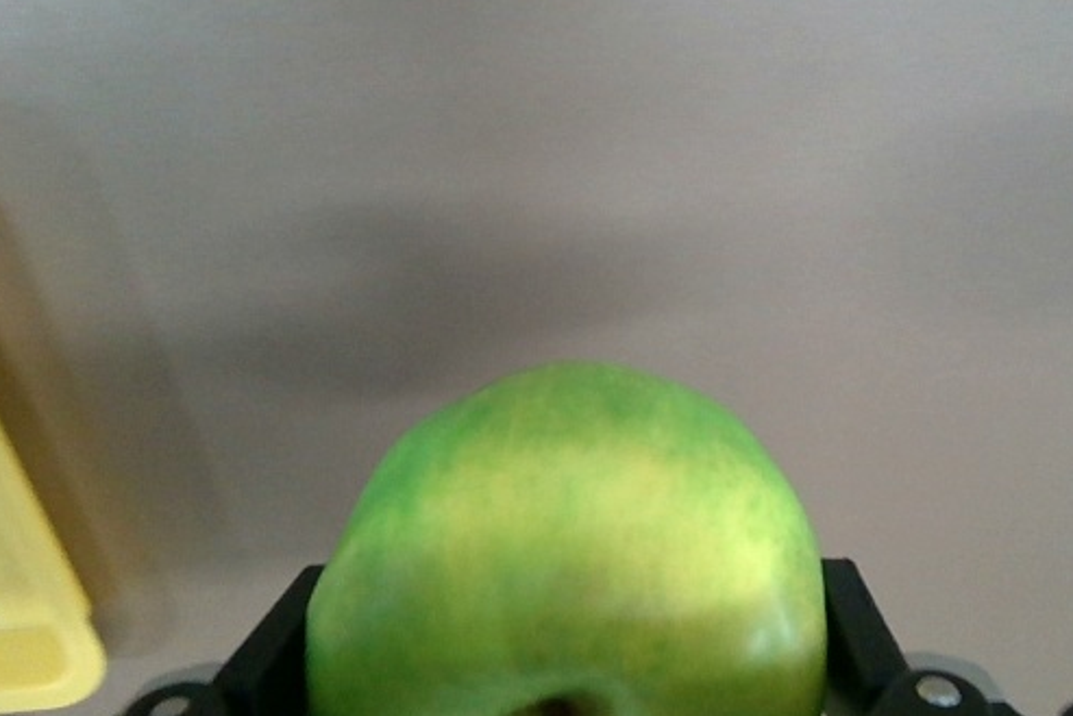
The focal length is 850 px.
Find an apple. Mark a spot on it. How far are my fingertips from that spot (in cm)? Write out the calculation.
Where the fingertips would meet: pixel (581, 582), depth ~ 16.4 cm
Apple: pixel (571, 593), depth ~ 10.7 cm
Ahead = object depth - fingertip depth = 10.7 - 16.4 = -5.7 cm
Right of the fingertips ~ 0.2 cm
Down from the fingertips ~ -1.9 cm
Straight-line distance = sqrt(ahead**2 + right**2 + down**2) = sqrt((-5.7)**2 + 0.2**2 + (-1.9)**2) = 6.0 cm
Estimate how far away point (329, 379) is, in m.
0.349
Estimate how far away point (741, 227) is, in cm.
32.0
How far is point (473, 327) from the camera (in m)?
0.338
